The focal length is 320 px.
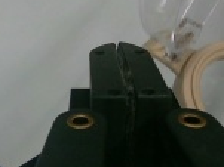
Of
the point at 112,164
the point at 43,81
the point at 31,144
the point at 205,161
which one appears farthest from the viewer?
the point at 43,81

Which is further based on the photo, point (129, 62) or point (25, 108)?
point (25, 108)

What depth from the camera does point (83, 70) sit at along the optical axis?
0.273 meters

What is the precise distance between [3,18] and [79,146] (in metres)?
0.243

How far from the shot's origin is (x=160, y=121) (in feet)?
0.266

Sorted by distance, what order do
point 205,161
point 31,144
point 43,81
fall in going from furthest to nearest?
point 43,81 > point 31,144 > point 205,161

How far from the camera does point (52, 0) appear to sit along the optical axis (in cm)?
30.6

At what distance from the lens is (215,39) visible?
32.5cm

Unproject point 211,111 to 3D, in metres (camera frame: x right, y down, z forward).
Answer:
(0.084, 0.024, 0.281)

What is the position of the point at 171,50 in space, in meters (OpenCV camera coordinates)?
(0.032, -0.018, 0.180)

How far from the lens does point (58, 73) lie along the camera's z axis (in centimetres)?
26.6

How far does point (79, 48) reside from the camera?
0.284m

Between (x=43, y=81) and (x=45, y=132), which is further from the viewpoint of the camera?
(x=43, y=81)

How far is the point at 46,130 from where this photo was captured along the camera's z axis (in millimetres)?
238

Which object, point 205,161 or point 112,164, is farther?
point 112,164

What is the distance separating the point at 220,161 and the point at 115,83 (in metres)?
0.039

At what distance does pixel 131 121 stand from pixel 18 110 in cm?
17.0

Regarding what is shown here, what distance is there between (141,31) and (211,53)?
13.4cm

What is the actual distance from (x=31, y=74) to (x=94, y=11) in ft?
0.311

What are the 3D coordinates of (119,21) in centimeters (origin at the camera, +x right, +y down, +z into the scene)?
(0.7, -6.0, 31.1)

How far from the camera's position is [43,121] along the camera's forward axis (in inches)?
9.48

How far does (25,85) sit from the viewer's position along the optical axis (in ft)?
0.830

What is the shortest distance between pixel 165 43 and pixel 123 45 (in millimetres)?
51
